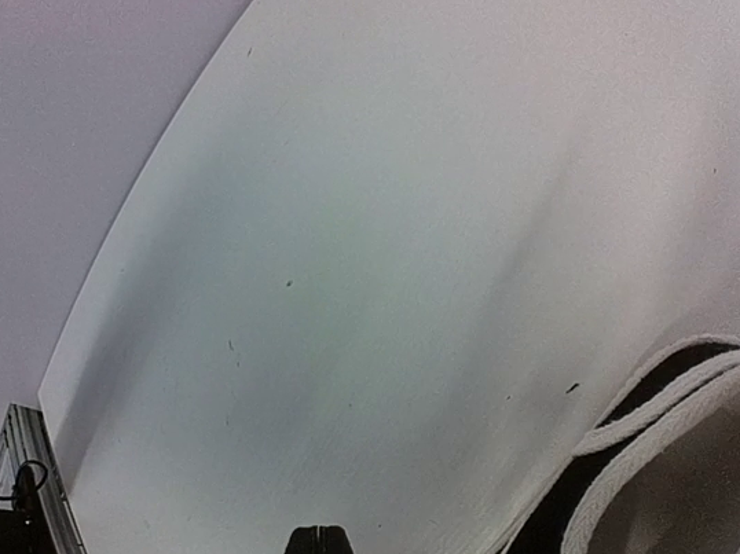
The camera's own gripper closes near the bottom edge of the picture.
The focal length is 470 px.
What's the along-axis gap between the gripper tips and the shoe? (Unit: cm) 2.0 cm.
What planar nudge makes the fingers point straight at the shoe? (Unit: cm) Right: 12.3 cm, down: 5.1 cm.
